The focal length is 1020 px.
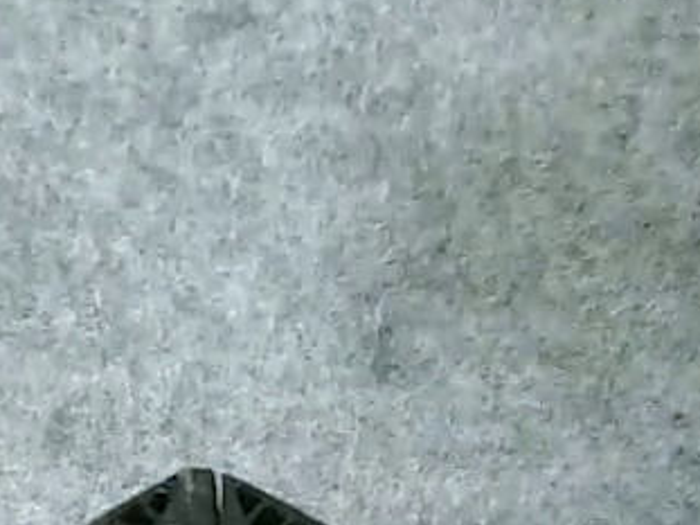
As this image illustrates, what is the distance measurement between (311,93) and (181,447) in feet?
0.198

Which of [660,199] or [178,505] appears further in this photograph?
[660,199]

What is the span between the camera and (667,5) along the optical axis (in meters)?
0.158

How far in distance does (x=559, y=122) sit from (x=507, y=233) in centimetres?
1.8

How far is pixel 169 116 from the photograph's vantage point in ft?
0.505

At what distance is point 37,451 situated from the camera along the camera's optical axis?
162 mm

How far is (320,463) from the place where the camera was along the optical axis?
16.8 centimetres

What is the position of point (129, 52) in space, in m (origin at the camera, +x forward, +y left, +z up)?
(0.151, 0.033, 0.031)

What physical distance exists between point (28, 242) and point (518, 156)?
0.251ft

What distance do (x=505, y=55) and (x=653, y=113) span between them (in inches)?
0.97

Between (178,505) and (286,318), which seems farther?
(286,318)

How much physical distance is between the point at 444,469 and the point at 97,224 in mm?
70

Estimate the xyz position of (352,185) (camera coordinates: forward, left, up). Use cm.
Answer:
(15.9, 0.0, 1.2)

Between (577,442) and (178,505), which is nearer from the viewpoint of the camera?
(178,505)

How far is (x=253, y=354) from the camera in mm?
163

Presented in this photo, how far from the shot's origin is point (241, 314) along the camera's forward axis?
0.161 m

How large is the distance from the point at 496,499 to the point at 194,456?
5.1cm

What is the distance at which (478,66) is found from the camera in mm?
157

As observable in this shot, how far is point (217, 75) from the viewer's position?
6.04 inches

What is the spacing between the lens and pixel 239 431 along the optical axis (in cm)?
16.5

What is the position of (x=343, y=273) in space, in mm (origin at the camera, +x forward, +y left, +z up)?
(162, 1, -2)
